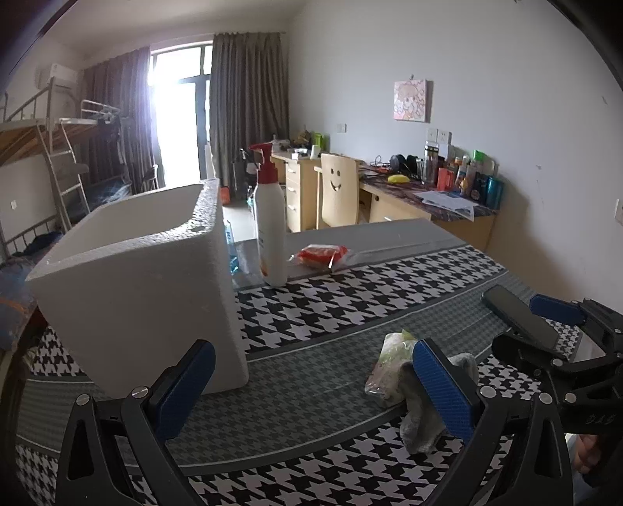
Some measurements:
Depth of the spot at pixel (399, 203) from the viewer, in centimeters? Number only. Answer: 81
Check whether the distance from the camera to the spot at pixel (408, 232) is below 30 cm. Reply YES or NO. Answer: NO
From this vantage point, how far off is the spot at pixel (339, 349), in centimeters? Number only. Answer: 25
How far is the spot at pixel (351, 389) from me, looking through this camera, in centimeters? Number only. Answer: 21
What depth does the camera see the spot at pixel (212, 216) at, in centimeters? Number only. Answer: 14
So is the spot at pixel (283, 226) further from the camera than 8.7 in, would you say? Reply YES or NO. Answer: YES
